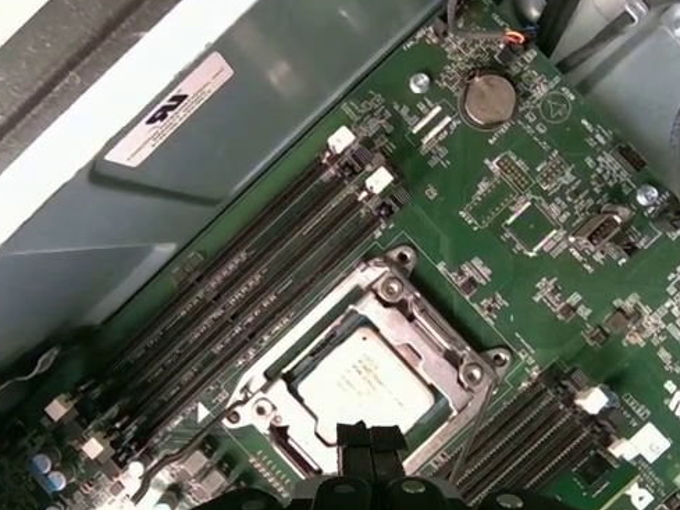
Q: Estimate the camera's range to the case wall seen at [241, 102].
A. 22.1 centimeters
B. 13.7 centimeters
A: B. 13.7 centimeters
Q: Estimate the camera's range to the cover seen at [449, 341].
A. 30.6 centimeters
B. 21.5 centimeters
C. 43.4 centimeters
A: B. 21.5 centimeters
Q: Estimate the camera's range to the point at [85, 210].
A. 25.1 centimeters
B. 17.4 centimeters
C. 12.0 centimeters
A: C. 12.0 centimeters
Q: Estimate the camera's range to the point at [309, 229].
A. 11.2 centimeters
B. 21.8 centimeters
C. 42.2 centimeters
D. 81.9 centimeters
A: B. 21.8 centimeters
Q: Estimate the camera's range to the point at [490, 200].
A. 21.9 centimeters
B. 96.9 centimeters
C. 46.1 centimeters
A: A. 21.9 centimeters
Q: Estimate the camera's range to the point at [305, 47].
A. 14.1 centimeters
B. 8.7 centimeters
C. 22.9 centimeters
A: A. 14.1 centimeters
